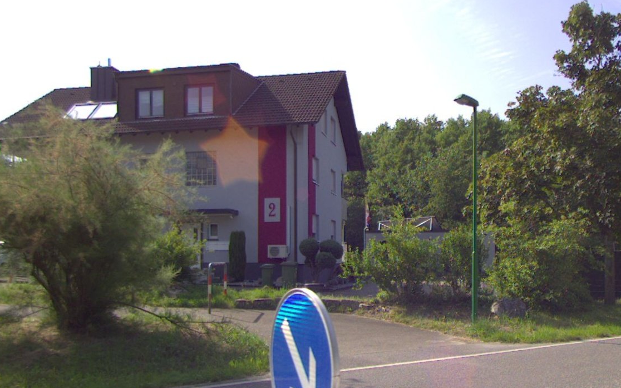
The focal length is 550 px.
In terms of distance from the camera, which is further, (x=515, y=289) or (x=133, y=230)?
(x=515, y=289)

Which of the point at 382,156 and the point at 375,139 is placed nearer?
the point at 382,156

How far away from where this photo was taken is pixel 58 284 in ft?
31.0

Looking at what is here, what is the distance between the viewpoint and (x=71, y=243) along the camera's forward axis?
834 centimetres

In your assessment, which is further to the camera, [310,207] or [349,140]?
[349,140]

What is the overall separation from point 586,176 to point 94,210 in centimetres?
1256

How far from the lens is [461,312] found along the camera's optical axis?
12.2 metres

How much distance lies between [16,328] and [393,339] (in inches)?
235

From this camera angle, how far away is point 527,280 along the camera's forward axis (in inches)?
551

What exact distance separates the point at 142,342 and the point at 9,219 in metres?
2.63

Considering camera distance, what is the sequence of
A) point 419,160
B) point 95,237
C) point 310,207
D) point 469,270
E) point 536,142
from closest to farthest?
1. point 95,237
2. point 469,270
3. point 536,142
4. point 310,207
5. point 419,160

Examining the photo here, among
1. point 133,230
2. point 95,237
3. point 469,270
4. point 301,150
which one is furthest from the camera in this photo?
point 301,150

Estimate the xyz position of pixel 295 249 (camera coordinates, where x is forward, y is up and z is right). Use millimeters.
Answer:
(23864, -2305, -653)

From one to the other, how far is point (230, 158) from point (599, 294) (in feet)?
52.7

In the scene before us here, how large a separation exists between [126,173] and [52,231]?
145 centimetres

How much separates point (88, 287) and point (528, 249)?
11.2 m

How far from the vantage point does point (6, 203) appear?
819cm

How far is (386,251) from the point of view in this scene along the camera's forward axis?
1470 cm

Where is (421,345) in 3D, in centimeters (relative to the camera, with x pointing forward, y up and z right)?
(865, -237, 181)

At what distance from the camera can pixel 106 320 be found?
9680mm

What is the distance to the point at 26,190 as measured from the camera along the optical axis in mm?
8229

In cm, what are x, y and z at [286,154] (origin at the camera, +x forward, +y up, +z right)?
(2452, 164, -98)

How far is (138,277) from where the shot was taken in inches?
356
